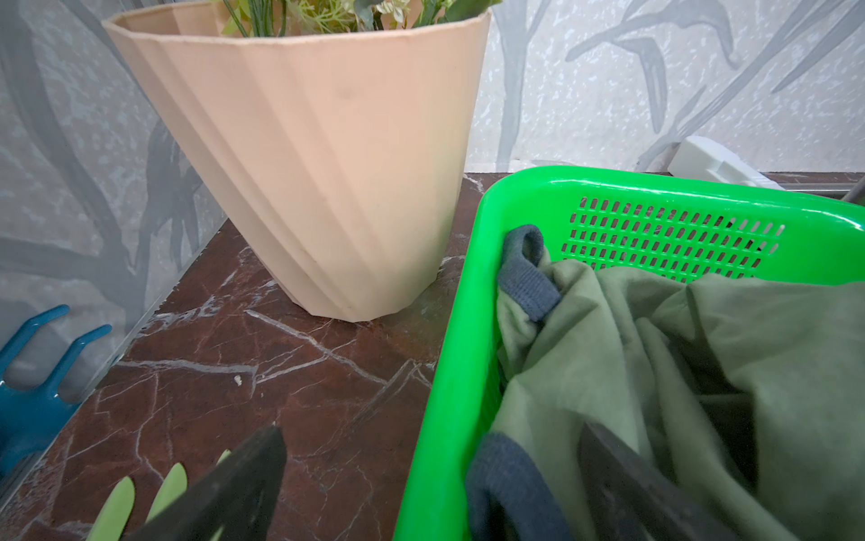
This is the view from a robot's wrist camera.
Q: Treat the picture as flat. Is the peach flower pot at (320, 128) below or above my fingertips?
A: Above
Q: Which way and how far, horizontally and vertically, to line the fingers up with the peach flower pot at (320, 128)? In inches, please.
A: Left 2 inches, up 3 inches
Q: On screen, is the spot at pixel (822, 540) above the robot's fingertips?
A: No
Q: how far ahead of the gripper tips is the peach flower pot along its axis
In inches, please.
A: Approximately 3 inches
